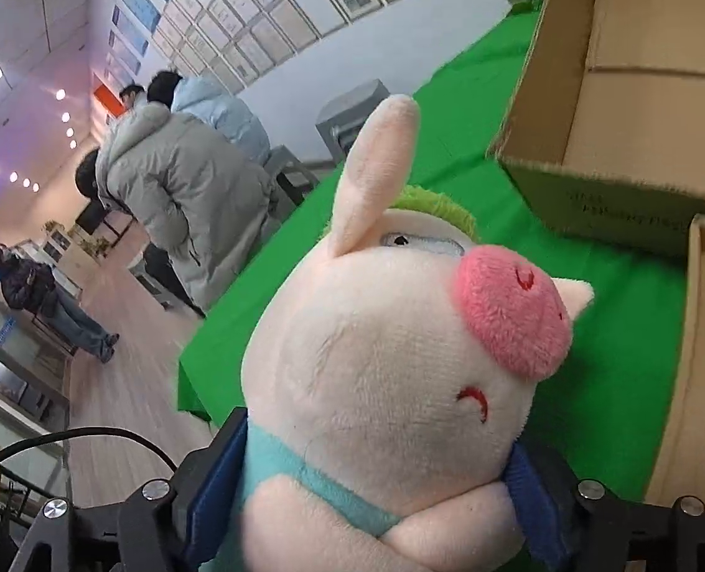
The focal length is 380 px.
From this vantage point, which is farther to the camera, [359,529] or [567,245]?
[567,245]

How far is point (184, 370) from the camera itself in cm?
44.9

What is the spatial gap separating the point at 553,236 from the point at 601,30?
24.7 centimetres

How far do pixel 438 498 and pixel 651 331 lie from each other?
0.176m

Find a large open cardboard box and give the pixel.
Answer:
(684, 84)

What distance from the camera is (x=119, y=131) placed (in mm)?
1116

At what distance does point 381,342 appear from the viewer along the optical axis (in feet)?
0.268

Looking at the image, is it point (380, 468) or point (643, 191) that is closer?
point (380, 468)

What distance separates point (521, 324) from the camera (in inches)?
3.35

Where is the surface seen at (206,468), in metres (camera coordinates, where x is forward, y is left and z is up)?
(0.080, 0.036, -0.044)

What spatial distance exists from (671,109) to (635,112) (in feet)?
0.105

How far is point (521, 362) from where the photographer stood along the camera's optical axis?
0.084 metres

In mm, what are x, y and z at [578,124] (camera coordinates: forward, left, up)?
(249, -180, 132)

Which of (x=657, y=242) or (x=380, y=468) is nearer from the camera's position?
(x=380, y=468)

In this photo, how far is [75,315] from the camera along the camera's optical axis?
3390 millimetres

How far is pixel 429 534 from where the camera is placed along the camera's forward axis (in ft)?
0.246

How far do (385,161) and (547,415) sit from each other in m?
0.167

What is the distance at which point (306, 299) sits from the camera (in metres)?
0.093
